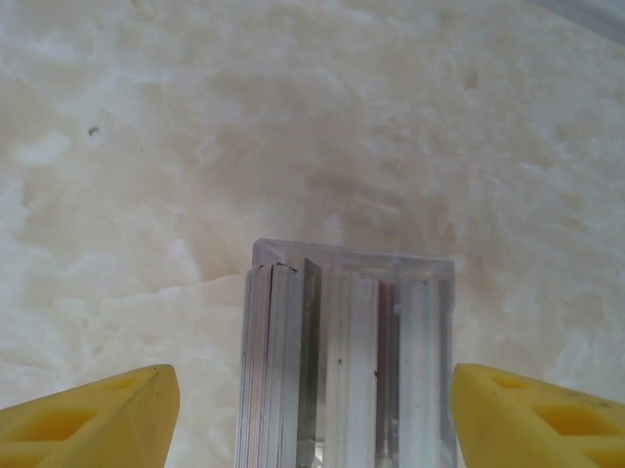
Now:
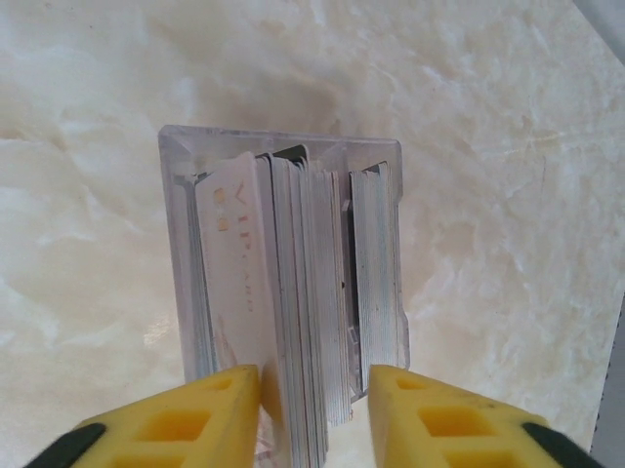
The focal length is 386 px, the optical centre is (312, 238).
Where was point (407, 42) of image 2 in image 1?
[502, 147]
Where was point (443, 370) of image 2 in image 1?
hidden
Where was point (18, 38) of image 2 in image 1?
[235, 210]
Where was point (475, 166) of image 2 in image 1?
[590, 239]
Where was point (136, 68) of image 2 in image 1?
[301, 214]
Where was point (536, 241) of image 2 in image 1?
out of view
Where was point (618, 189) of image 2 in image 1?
out of view
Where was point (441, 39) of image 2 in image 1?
[533, 136]
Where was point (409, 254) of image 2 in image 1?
[535, 330]
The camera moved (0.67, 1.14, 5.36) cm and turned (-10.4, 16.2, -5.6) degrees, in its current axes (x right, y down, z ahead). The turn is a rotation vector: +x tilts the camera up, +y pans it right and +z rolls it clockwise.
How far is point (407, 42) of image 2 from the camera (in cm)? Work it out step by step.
Match in image 1: (502, 147)
Lens distortion: small
With the camera's turn undone = (502, 147) rotated by (10.4, -16.2, 5.6) degrees = (397, 95)
Parallax in y = 95 − 42 = 53 px
Pixels from centre = 95 − 238 = -143 px
Depth = (focal length × move down − pixels from centre × move ahead) / parallax = (386 × 1.14 − (-143) × 5.36) / 53 = (440.04 − (-766.48)) / 53 = 1206.52 / 53 = 22.8 cm
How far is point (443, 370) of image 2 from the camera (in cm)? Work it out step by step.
Match in image 1: hidden, so can't triangulate
Estimated depth ≈ 25.2 cm
